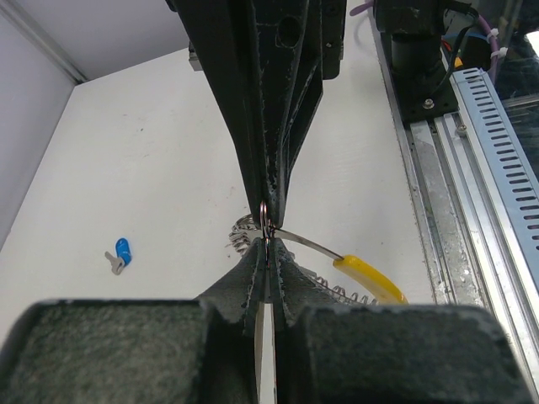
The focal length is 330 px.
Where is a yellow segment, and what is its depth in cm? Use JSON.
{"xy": [358, 269], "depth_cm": 15.4}
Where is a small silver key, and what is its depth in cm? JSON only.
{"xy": [116, 263], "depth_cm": 48.6}
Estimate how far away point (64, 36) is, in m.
0.769
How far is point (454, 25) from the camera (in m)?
0.396
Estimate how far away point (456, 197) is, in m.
0.374
